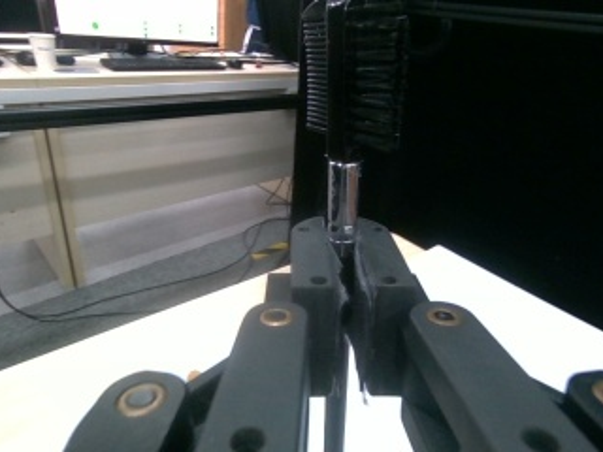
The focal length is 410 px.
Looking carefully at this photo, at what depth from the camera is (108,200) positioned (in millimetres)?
1390

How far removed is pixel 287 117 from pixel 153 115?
89.2 centimetres

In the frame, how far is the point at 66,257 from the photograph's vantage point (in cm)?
135.9

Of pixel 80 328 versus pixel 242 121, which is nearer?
pixel 80 328

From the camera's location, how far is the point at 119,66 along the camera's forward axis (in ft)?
4.261

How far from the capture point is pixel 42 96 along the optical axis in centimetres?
106.7

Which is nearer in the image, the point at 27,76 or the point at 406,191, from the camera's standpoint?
the point at 27,76

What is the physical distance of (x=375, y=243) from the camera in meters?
0.094

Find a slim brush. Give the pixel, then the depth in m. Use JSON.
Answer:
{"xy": [345, 202], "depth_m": 0.092}

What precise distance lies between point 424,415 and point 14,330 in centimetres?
153.6

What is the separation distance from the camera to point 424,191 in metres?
1.324

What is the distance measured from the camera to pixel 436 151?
49.61 inches

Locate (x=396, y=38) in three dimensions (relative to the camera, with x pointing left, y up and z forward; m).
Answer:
(-0.017, 0.034, 0.074)

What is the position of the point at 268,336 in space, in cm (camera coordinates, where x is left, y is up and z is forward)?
(0.5, -1.8, 6.5)

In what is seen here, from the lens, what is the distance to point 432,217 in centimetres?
132.6

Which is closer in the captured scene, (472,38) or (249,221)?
(472,38)

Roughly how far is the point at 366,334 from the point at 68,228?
4.828ft

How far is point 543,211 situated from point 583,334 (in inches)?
26.58
